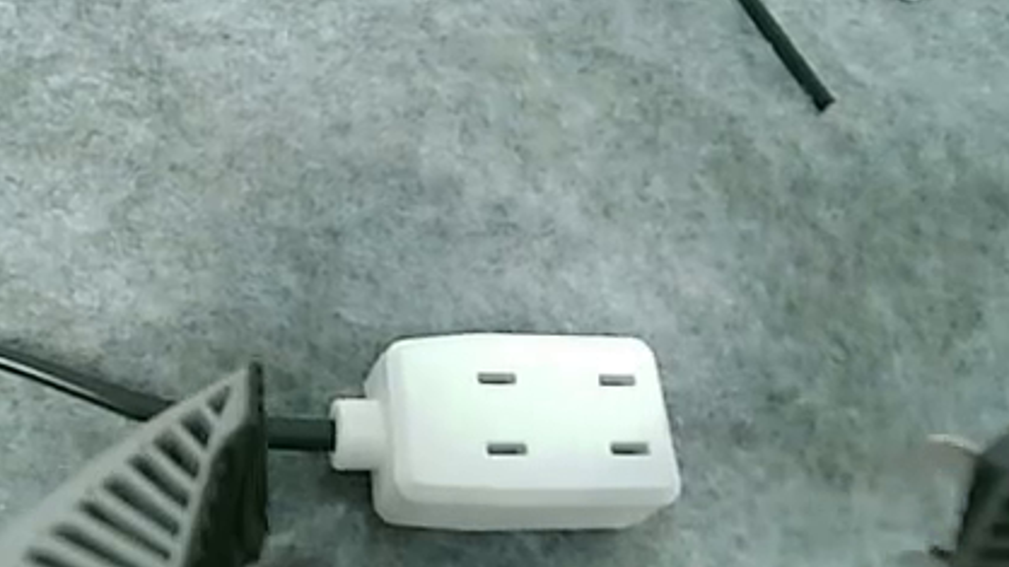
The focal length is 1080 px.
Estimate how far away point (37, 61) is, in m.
0.21
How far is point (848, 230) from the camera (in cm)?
24.3
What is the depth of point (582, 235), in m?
0.22
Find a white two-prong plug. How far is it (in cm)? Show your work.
Position in the image: (483, 433)
Opposite edges: (336, 433), (669, 433)
Apparent size = 669 - 336 = 333 px
Physical size ≈ 5.6 cm
Distance = focal length × physical size / apparent size = 1080 × 5.6 / 333 = 18.2 cm
